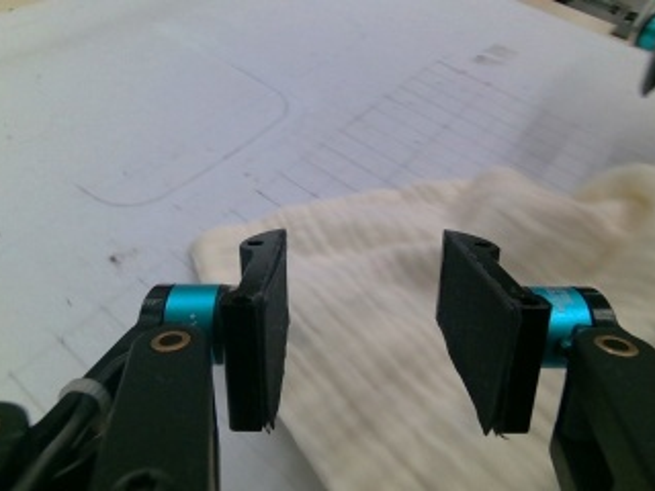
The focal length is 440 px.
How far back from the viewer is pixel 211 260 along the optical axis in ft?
0.692

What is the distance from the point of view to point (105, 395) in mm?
63

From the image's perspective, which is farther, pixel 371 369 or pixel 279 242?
pixel 371 369

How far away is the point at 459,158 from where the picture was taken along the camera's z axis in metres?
0.297

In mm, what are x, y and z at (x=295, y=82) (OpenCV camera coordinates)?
(-24, -123, 332)

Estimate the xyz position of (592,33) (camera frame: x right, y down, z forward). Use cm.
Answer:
(29.5, -23.6, 49.4)

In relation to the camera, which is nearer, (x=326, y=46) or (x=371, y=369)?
(x=371, y=369)

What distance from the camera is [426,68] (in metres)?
0.379

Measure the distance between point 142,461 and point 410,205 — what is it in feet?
0.733

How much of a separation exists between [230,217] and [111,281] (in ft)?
0.214

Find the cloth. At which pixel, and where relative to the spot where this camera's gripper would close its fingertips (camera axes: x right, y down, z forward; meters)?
(420, 307), offset (0.035, 0.023, 0.098)

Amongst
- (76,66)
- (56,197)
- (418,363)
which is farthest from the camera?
(76,66)

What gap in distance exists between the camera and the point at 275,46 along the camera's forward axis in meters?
0.368

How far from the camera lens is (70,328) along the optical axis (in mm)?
178

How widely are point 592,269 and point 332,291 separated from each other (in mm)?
139

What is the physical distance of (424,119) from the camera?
324 mm

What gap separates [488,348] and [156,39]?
359 mm

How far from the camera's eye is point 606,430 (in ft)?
0.189
